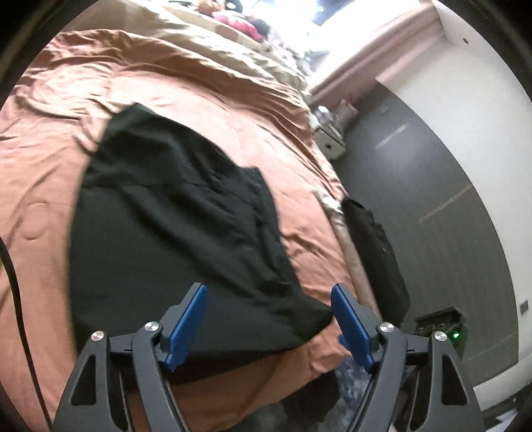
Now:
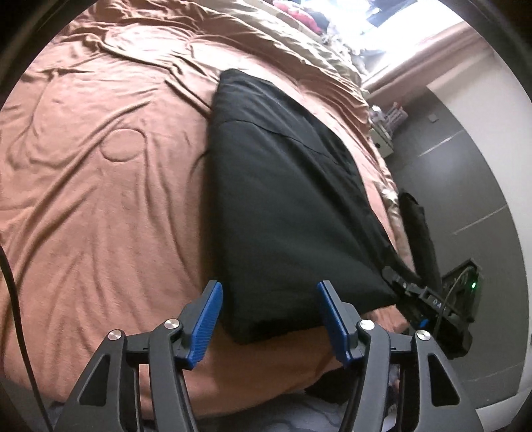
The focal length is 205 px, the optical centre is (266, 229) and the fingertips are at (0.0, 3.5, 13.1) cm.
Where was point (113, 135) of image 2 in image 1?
[28, 212]
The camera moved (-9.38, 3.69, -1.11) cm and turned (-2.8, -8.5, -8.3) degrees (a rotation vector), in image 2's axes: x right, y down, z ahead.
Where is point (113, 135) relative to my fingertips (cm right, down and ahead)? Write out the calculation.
In image 1: (28, 212)
Lens distortion: large, but it mostly cancels out here
With the camera's turn undone = (28, 212) rotated by (2.8, 8.5, 8.3) degrees = (92, 177)
Parallax in y = 177 - 135 = 42 px
Pixels from centre = 177 - 229 = -52 px
Depth = (focal length * move down - pixels from centre * move ahead) / parallax = (205 * 3.69 - (-52) * (-1.11)) / 42 = (756.45 - 57.72) / 42 = 698.73 / 42 = 16.6 cm
Right of the camera ~ -17.4 cm
Down from the camera ~ -10.7 cm
From the fingertips = (right, down, depth) - fingertips = (-17.4, -10.7, 16.6) - (0.0, 3.5, 13.1) = (-17.4, -14.2, 3.5) cm
Between the fingers? no
